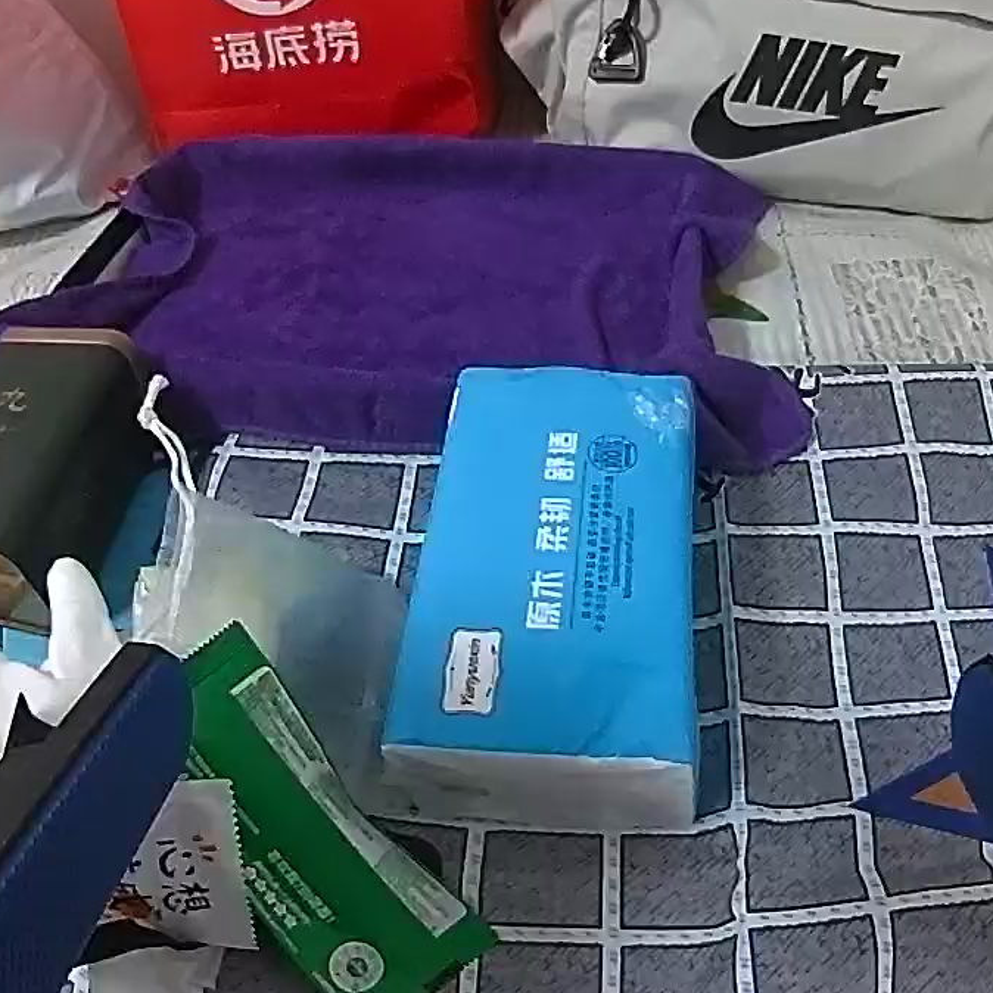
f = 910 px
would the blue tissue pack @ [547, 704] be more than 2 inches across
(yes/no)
yes
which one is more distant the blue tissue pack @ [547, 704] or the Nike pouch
Nike pouch
